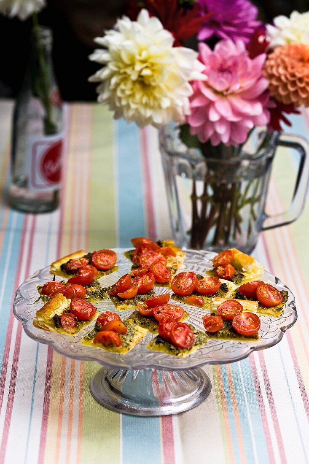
### Find the true width of the white dahlia seen at (144,72). Tell me briefly.
The white dahlia seen at (144,72): about 13.3 cm.

### How far apart are the clear glass pedestal seen at (150,390) and the halved cherry tomato seen at (168,311) in real space, point to point? Tell me briefly.
Roughly 9.0 cm in a straight line.

### What would you say the width of the glass bottle seen at (37,133) is? Tell me briefly.
Just about 6.9 cm.

### The glass bottle seen at (37,133) — how long is it? Tell me briefly.
26.4 cm.

### Which is the longer object end to end, the halved cherry tomato seen at (168,311) or the clear glass pedestal seen at (150,390)? Tell me briefly.
my pick is the clear glass pedestal

### Please determine how far apart the glass bottle seen at (37,133) and the white dahlia seen at (144,72) are. Tell me briefly.
The distance is about 31.9 cm.

